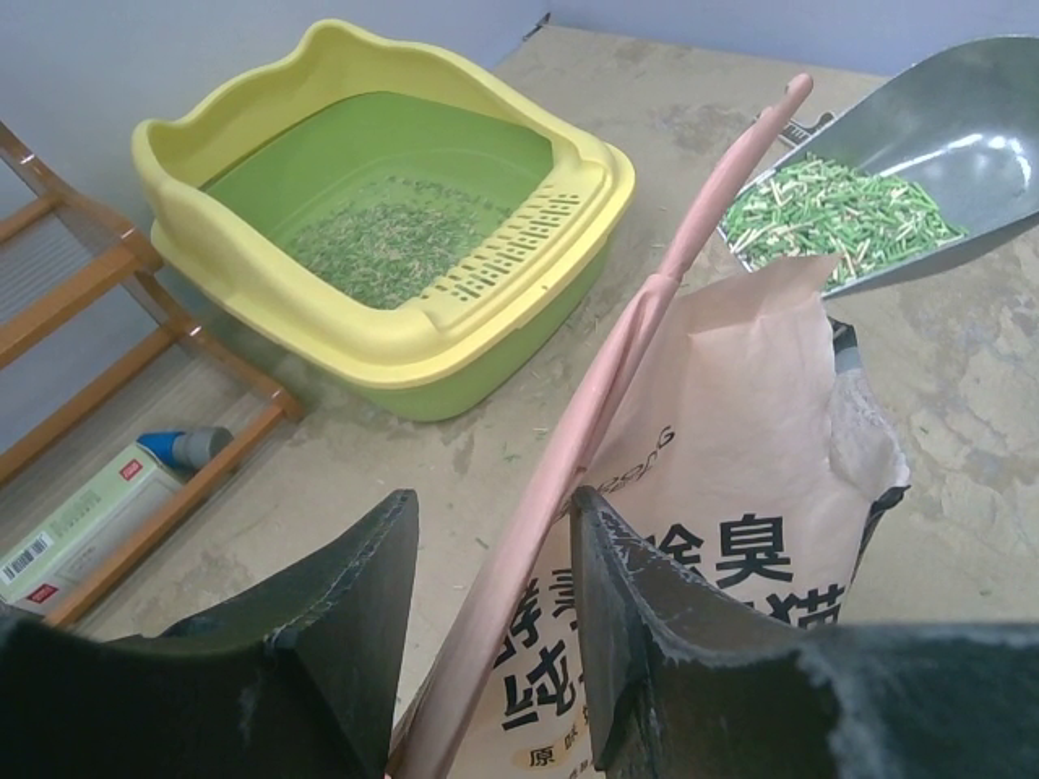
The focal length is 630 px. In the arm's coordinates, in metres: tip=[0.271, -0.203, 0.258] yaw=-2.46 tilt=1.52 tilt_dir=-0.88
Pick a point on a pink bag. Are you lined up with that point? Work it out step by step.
Pink bag: at (708, 406)
Spot straight below the gripper: (594, 726)
Gap right in the picture ≈ 0.056 m
Gap up in the picture ≈ 0.031 m
Picture right, in the arm's axes = (cos(yaw), sin(yaw)) = (cos(-2.46), sin(-2.46)) = (-0.777, -0.630)
Picture up, in the arm's axes = (-sin(yaw), cos(yaw)) = (0.630, -0.777)
Move = gap right * picture right + gap up * picture up = 0.056 * (-0.777, -0.630) + 0.031 * (0.630, -0.777) = (-0.024, -0.059) m
Target = tip + move = (0.271, -0.203) + (-0.024, -0.059) = (0.247, -0.262) m
Length of the move = sqrt((-0.024)^2 + (-0.059)^2) = 0.064 m
Lined up (within 0.02 m)? 0.064 >= 0.02, so no
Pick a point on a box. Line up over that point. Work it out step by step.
Box: at (67, 547)
Spot straight below the gripper: (594, 726)
Gap right in the picture ≈ -0.314 m
Gap up in the picture ≈ 0.102 m
Picture right, in the arm's axes = (cos(yaw), sin(yaw)) = (cos(-2.46), sin(-2.46)) = (-0.777, -0.630)
Picture up, in the arm's axes = (-sin(yaw), cos(yaw)) = (0.630, -0.777)
Move = gap right * picture right + gap up * picture up = -0.314 * (-0.777, -0.630) + 0.102 * (0.630, -0.777) = (0.308, 0.119) m
Target = tip + move = (0.271, -0.203) + (0.308, 0.119) = (0.579, -0.084) m
Length of the move = sqrt(0.308^2 + 0.119^2) = 0.330 m
Lined up already (within 0.02 m)? 0.330 >= 0.02, so no
